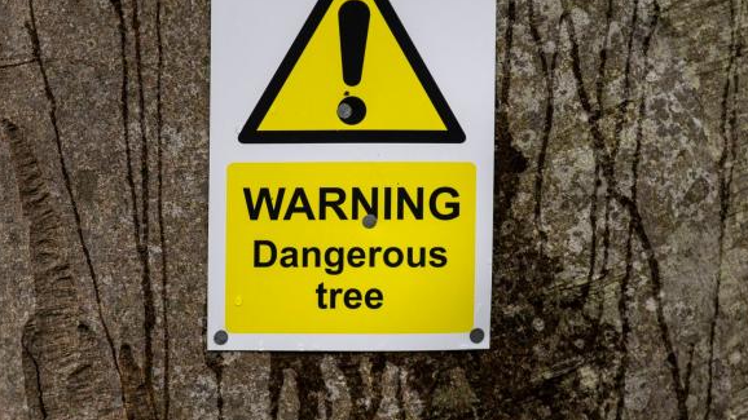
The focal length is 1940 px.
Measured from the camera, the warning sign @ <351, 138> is 138.4 cm away.
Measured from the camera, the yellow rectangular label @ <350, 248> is 138.4 cm away.
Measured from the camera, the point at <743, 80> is 138.6 cm away.
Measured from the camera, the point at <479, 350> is 136.8 cm away.
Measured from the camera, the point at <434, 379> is 136.7 cm away.
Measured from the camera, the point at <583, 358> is 136.6 cm away.
